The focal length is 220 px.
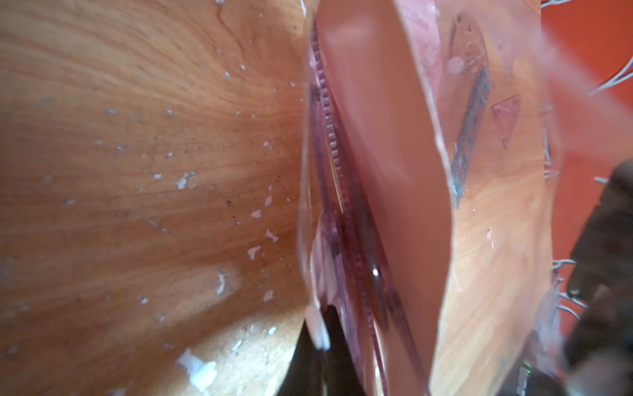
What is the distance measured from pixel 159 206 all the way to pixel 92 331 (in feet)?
0.141

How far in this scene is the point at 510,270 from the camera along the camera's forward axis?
32.7cm

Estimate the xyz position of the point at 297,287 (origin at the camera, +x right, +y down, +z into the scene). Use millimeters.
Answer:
(-12, 49, 120)

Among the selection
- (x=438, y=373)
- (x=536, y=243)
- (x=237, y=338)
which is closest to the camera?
(x=237, y=338)

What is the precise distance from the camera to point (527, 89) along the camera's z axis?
0.381 metres

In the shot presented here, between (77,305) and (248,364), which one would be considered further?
(248,364)

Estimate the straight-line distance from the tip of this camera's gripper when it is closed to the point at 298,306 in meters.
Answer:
0.029

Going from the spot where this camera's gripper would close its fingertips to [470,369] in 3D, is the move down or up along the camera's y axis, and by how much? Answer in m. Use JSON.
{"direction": "down", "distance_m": 0.137}

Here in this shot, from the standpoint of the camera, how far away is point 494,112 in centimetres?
28.6

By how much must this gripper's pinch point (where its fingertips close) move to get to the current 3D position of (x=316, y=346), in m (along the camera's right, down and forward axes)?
(-0.001, -0.003, -0.023)

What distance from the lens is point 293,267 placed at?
118 millimetres

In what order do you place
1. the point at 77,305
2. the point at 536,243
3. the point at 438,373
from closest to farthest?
the point at 77,305 → the point at 438,373 → the point at 536,243

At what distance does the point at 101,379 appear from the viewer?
7.6cm

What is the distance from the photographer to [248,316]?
0.105m

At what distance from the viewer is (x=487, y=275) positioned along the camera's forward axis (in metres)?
0.276

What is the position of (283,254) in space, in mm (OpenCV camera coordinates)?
(-19, 31, 115)

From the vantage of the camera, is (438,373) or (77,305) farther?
(438,373)

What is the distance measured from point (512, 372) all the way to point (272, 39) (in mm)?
507

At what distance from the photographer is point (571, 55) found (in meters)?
0.455

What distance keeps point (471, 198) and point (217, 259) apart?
0.262 meters

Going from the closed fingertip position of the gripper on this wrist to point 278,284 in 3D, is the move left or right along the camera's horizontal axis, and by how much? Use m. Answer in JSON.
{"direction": "left", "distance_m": 0.021}

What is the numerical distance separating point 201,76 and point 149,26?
0.021 meters

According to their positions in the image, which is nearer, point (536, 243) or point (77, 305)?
point (77, 305)

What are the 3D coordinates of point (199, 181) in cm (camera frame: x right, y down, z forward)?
(-5.1, -0.4, 9.3)

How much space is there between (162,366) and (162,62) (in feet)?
0.361

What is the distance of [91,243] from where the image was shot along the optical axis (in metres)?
0.074

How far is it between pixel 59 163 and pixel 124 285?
0.043m
